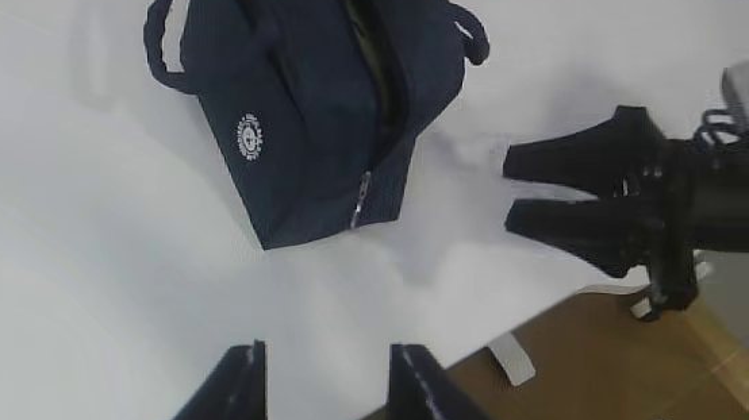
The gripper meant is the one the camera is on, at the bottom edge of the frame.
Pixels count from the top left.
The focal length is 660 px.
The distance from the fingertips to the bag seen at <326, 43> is 302 mm.
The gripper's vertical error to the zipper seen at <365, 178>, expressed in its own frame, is 61 mm down.
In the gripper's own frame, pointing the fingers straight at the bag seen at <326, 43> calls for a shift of 1 mm right and 32 mm up.
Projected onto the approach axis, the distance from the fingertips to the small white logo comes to 375 mm.
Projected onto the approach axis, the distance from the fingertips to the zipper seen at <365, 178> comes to 332 mm.
